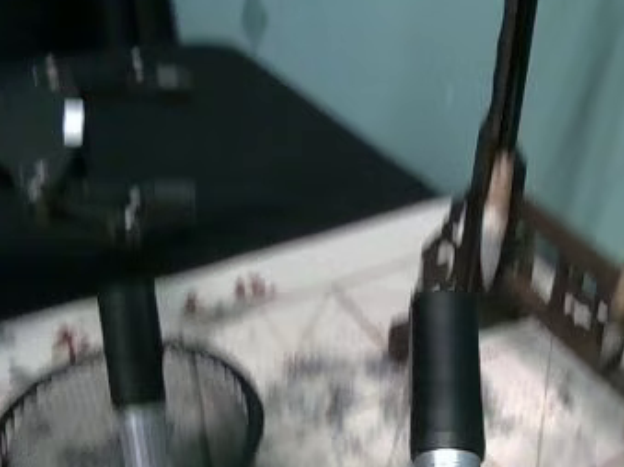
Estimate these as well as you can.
Is the marker at (446,409) more distant from the camera than 9 cm? Reply YES or NO. YES
What's the range from the camera to the point at (621,0) (cm)? Tell me briefly. Close to 38 cm.
Is the point at (23,241) farther from the camera than the point at (72,409), or is it the other way around? Tell me briefly. The point at (23,241), I'd say.
Depth reading at the point at (251,462) (cm)? Tell me briefly. About 23 cm.
How far are the marker at (446,409) and the point at (37,78) from each other (cm)? Tell me briefly. I'd say 29 cm.
What's the z-distance of the point at (214,116) from the camera (cm)? Tell me briefly. Estimated at 68 cm.
Distance of the point at (212,17) relative to the point at (23,241) (cm)? Tell me briefly. About 48 cm, straight-line.
How far away from the viewer does the point at (212,17) sit (cm)? Tell me briefly. Approximately 91 cm.
